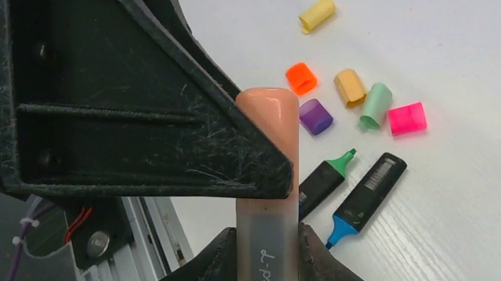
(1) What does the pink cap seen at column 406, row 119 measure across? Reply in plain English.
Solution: The width of the pink cap seen at column 406, row 119 is 3 cm.
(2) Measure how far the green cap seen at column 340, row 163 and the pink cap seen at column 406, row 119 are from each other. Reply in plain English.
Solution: A string stretched from the green cap seen at column 340, row 163 to the pink cap seen at column 406, row 119 would measure 7 cm.
